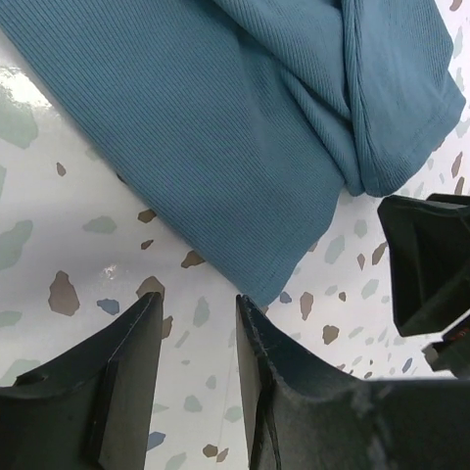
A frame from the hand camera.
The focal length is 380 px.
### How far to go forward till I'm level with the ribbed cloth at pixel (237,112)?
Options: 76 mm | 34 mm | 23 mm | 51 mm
76 mm

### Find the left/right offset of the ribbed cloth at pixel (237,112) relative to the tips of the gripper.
17 mm to the right

